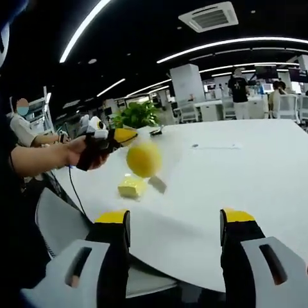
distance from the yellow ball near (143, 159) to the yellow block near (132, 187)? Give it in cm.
20 cm.
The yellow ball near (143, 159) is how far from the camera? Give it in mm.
263 mm.
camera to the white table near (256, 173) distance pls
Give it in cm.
33 cm.
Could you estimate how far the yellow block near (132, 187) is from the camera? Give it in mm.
433 mm.
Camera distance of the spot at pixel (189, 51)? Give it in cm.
315 cm.
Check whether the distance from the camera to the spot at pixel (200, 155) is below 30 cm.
No.
